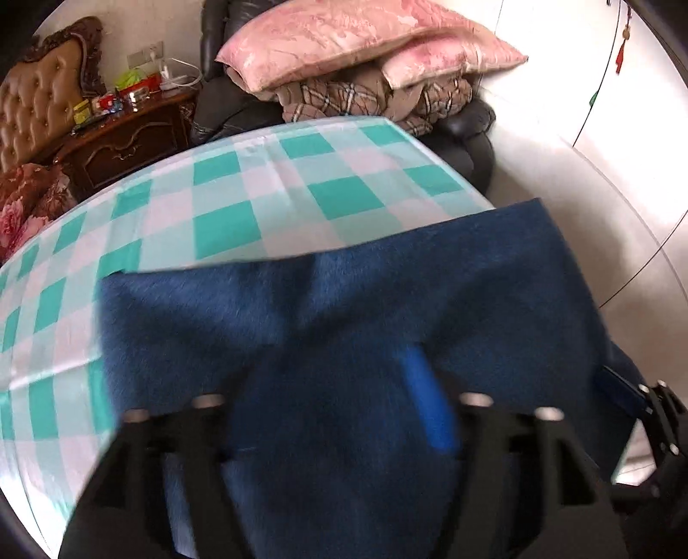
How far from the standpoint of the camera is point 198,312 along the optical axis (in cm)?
11.8

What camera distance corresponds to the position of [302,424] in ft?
0.34

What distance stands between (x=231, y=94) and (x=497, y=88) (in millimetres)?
820

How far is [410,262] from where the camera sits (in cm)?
14.8

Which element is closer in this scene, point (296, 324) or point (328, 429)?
point (328, 429)

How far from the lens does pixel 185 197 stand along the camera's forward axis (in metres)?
0.23

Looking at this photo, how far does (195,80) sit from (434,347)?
110.7 centimetres

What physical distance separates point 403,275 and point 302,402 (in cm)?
8.5

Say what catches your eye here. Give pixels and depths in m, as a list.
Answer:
- dark blue denim pants (387, 310): 0.136 m
- teal-and-white checked tablecloth (224, 224): 0.211 m

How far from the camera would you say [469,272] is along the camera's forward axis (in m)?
0.15

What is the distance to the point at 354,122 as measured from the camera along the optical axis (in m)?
0.34

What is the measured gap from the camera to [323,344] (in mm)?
126

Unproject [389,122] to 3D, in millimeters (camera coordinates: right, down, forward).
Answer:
(70, -247, 350)

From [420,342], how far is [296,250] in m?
0.12

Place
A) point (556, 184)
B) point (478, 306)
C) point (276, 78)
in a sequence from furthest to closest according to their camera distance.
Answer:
point (556, 184) → point (276, 78) → point (478, 306)

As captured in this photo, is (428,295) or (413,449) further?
(428,295)

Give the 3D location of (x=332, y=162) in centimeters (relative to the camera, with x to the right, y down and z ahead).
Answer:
(-1.2, -13.5, 27.6)

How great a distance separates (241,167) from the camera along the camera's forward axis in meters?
0.26
